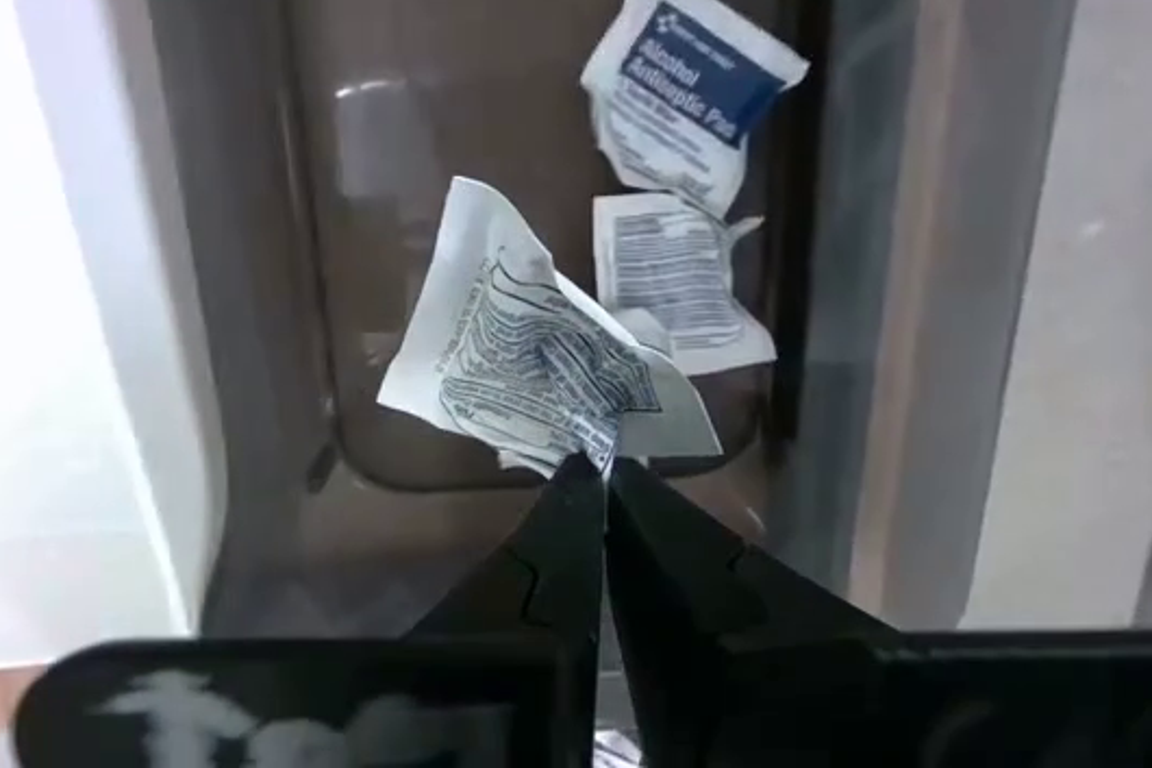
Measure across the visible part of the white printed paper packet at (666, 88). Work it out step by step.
Real size ≈ 4.2 cm
Edge pixels: (595, 48), (747, 134)
Apparent size = √((747 - 595)² + (134 - 48)²) = 175 px
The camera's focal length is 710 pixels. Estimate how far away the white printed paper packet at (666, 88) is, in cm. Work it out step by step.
Depth = focal length × real size / apparent size = 710 × 4.2 / 175 = 17.0 cm
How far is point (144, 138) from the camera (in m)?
0.110
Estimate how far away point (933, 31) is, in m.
0.157
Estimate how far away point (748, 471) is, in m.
0.214
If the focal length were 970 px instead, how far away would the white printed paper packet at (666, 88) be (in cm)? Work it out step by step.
Depth = focal length × real size / apparent size = 970 × 4.2 / 175 = 23.3 cm
